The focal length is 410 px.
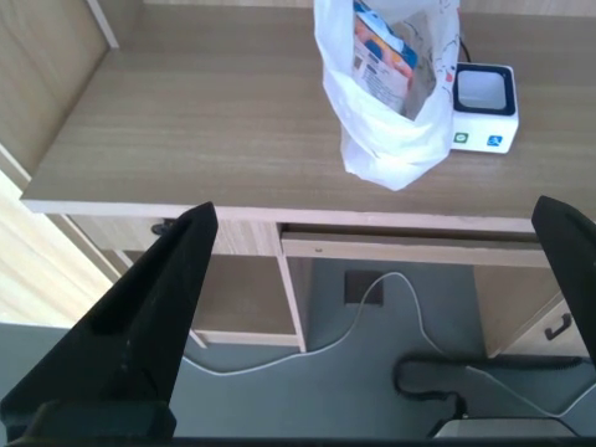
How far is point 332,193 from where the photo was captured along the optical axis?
1.704 feet

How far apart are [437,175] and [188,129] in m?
0.349

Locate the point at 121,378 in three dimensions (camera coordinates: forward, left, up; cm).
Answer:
(7.8, 3.2, -2.8)

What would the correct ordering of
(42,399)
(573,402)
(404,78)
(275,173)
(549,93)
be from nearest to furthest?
(42,399) → (404,78) → (275,173) → (549,93) → (573,402)

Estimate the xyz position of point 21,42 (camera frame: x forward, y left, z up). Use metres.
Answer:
(0.561, 0.352, 0.231)

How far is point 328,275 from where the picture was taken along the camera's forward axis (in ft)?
4.009

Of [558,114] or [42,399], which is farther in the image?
[558,114]

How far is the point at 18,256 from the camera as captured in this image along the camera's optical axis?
30.37 inches

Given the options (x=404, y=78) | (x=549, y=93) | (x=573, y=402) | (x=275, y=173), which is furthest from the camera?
(x=573, y=402)

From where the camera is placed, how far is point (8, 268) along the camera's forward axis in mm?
830

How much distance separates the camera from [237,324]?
3.412 ft

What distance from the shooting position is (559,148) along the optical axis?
0.547m

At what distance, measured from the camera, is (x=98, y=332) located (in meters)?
0.085

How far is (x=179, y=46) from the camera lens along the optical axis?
0.718 m

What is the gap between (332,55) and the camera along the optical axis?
0.458 metres

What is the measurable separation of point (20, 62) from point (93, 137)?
11.9 centimetres

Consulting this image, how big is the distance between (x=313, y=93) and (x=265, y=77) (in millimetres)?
86

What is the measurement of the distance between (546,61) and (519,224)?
13.70 inches

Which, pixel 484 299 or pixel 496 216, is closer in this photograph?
pixel 496 216

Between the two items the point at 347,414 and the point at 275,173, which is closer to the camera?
the point at 275,173

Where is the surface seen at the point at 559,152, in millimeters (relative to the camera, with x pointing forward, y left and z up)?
(544, -360, 99)

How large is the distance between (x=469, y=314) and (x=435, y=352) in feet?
0.505

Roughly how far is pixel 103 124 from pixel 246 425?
0.768m
